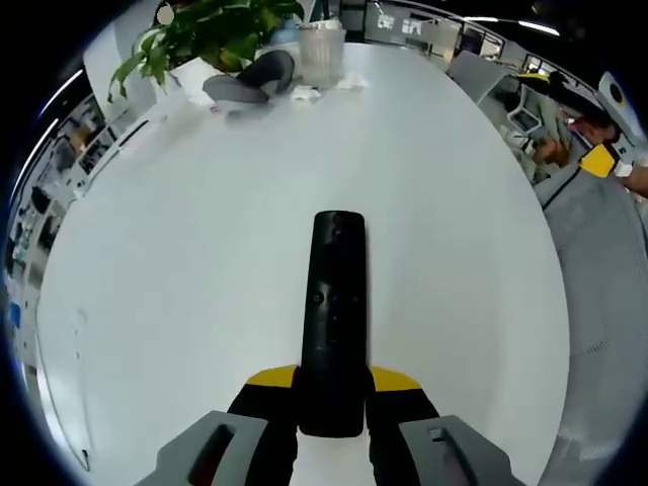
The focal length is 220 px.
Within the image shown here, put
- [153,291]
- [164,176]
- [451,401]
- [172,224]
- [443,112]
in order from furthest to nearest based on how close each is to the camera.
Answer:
[443,112] > [164,176] > [172,224] > [153,291] > [451,401]

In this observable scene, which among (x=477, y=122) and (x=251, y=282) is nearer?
(x=251, y=282)

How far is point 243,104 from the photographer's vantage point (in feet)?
0.773

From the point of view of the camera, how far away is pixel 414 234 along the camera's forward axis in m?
0.163

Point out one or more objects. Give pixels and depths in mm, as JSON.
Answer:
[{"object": "white table", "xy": [182, 253], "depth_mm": 155}]

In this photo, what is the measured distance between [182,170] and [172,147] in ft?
0.345

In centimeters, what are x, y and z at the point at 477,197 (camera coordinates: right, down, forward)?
(15.0, -6.7, 18.4)

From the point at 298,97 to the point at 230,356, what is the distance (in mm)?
352

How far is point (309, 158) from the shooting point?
20.1 cm

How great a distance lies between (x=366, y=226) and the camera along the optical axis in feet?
0.543

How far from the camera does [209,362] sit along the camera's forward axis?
12.0cm

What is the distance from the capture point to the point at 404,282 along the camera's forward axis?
146 mm

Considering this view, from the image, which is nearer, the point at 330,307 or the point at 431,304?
the point at 330,307

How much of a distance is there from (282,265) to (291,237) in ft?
0.079

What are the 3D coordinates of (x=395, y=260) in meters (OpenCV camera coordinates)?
(0.044, 0.000, 0.153)

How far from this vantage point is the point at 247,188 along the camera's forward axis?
0.604 ft

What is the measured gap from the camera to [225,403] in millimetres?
108

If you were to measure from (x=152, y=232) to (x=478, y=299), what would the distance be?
316 mm
